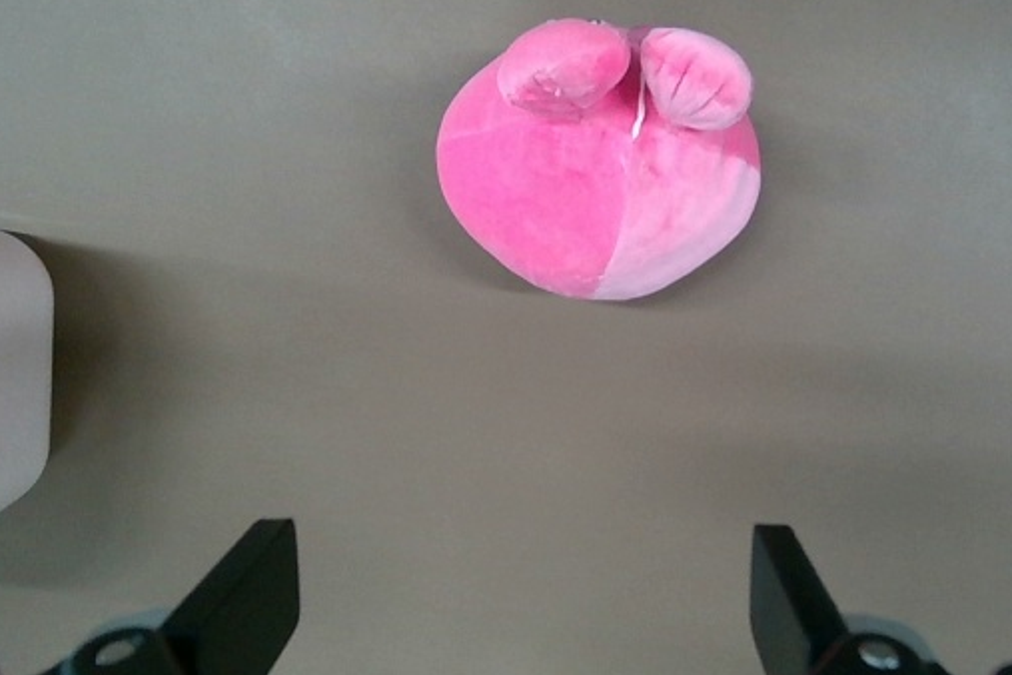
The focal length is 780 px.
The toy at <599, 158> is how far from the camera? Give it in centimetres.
roughly 37.5 cm

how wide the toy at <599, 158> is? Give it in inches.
roughly 6.9 in

